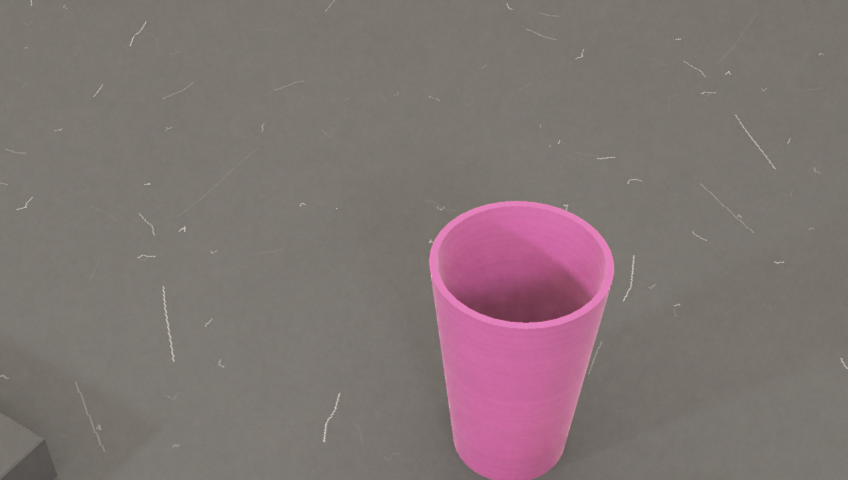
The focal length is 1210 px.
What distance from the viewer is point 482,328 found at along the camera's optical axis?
453mm

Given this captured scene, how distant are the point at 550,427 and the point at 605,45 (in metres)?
0.347

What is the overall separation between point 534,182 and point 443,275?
201 millimetres

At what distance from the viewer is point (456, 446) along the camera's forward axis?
0.538 metres

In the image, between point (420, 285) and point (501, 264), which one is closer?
point (501, 264)

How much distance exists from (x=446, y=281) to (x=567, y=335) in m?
0.062

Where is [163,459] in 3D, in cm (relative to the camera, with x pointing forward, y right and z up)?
(53.9, -11.6, -9.7)

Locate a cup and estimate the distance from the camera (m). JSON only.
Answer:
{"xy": [516, 362], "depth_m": 0.463}

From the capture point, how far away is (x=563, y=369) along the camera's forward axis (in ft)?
1.554

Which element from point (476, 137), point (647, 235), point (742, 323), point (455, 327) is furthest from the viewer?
point (476, 137)

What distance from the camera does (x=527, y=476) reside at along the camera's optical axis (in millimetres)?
527

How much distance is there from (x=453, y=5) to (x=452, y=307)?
400mm

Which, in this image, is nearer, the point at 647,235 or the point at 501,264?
the point at 501,264

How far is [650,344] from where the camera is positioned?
1.930 feet

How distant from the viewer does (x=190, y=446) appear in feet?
1.785

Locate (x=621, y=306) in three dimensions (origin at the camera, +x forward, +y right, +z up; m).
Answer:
(0.607, 0.099, -0.033)

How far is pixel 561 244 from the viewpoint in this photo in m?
0.502

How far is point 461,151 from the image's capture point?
69.9 cm
